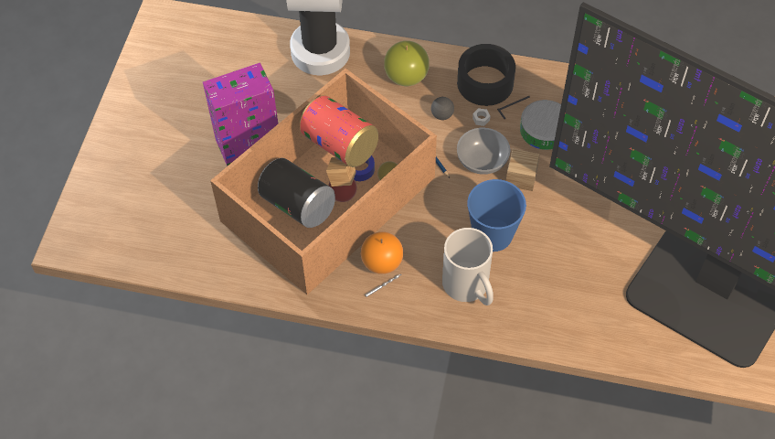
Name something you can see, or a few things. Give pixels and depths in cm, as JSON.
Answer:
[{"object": "mug", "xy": [468, 255], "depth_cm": 187.9}, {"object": "box", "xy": [240, 109], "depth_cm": 189.0}]

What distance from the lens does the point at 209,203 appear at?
196.3 centimetres

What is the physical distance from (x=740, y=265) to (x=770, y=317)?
14.0 centimetres

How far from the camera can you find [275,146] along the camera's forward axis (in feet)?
6.300

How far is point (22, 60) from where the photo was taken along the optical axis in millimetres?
3113

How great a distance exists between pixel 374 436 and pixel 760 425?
0.831m

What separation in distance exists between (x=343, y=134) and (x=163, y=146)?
35.9 cm

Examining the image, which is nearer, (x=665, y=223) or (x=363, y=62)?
(x=665, y=223)

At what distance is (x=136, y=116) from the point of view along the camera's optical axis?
2.057 metres

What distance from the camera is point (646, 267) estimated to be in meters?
1.881

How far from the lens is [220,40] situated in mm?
2145

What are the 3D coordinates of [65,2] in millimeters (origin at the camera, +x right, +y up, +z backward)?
(-868, 585, -3219)

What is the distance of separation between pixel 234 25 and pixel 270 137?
365mm

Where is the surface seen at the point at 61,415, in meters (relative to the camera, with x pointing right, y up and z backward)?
(-0.707, -0.425, -2.593)

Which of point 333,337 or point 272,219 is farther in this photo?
point 333,337

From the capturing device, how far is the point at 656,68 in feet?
5.062

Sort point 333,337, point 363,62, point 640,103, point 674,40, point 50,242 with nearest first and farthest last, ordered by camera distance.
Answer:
point 640,103, point 50,242, point 363,62, point 333,337, point 674,40

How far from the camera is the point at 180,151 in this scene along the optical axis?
2018 mm
